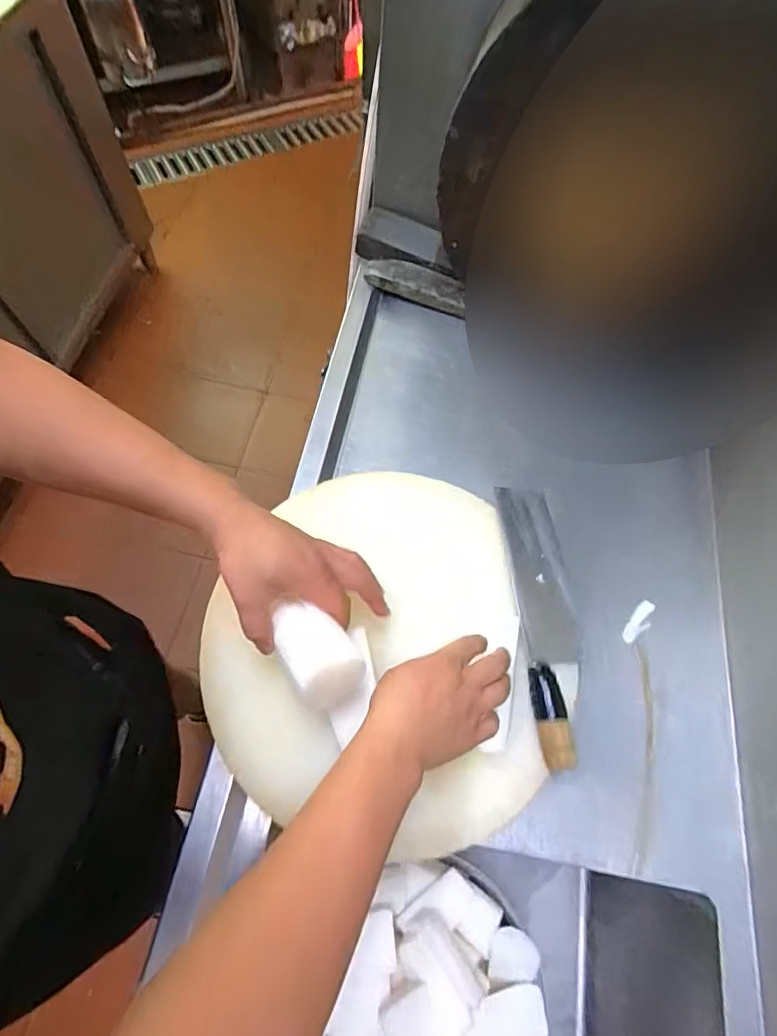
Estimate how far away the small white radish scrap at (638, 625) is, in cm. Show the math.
Opposite edges: (651, 602), (626, 644)
Actual size ≈ 6.0 cm
Apparent size = √((651 − 626)² + (644 − 602)²) = 49 px
Focal length ≈ 490 px
Distance = focal length × actual size / apparent size = 490 × 6.0 / 49 = 60.0 cm
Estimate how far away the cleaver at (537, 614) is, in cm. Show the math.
Opposite edges: (523, 491), (572, 769)
Actual size ≈ 30.8 cm
Apparent size = √((572 − 523)² + (769 − 491)²) = 282 px
Distance = focal length × actual size / apparent size = 490 × 30.8 / 282 = 53.5 cm
